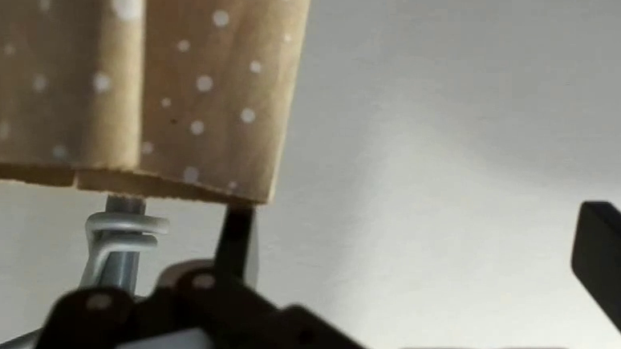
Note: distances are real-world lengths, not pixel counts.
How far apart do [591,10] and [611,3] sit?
3.2 centimetres

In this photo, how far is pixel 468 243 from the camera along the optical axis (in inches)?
25.44

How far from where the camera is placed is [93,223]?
16.56 inches

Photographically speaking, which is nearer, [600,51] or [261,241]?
[261,241]

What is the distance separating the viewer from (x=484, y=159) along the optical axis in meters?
0.664

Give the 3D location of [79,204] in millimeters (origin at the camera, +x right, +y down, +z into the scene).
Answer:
(-222, 29, 568)

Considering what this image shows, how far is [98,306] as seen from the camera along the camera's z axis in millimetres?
105

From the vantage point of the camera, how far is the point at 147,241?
1.408 ft

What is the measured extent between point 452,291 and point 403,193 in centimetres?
11.7

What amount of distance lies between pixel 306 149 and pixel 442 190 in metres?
0.158

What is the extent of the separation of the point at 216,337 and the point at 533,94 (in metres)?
0.660

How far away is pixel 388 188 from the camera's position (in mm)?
633

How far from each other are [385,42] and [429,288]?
273 millimetres

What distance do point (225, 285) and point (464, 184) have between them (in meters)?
0.571

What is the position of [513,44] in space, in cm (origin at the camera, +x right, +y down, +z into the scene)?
(23.8, -15.3, 69.1)

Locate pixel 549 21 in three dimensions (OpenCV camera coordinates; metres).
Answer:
(0.288, -0.184, 0.707)

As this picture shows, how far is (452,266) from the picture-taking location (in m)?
0.639

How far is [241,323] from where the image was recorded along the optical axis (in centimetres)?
9.8

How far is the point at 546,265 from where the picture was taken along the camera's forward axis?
2.180 ft
